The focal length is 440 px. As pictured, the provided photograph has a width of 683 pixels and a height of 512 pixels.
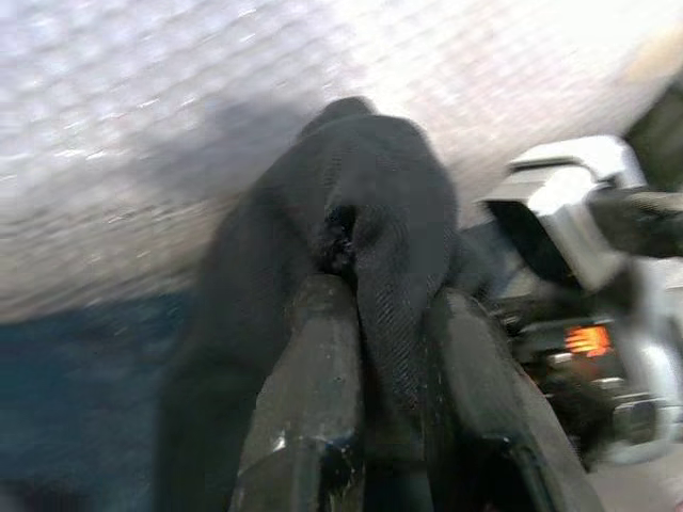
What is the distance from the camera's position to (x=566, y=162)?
136 millimetres

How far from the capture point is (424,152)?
9.9cm

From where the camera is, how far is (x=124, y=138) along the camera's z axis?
0.143m

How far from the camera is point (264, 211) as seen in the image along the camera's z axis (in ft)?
0.386

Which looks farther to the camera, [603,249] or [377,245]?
[603,249]

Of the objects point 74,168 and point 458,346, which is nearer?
point 458,346

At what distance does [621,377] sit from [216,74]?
6.26 inches

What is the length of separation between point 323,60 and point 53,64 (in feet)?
0.273

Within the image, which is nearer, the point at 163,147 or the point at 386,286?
the point at 386,286

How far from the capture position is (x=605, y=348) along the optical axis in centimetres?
13.6

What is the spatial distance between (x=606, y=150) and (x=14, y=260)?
20.8 cm

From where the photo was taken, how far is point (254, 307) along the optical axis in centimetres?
11.3

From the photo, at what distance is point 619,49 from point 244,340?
0.250 metres

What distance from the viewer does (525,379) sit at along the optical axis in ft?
0.217

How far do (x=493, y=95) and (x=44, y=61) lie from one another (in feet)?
0.600

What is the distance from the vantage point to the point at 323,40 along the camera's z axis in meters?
0.150

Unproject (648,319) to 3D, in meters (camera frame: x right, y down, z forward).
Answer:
(0.098, 0.021, 0.139)

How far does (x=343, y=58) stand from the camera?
15.8cm

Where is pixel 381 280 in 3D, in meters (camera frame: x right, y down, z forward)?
(0.007, 0.005, 0.083)

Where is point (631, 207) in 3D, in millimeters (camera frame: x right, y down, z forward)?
(77, -13, 116)

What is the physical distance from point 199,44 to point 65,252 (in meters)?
0.099
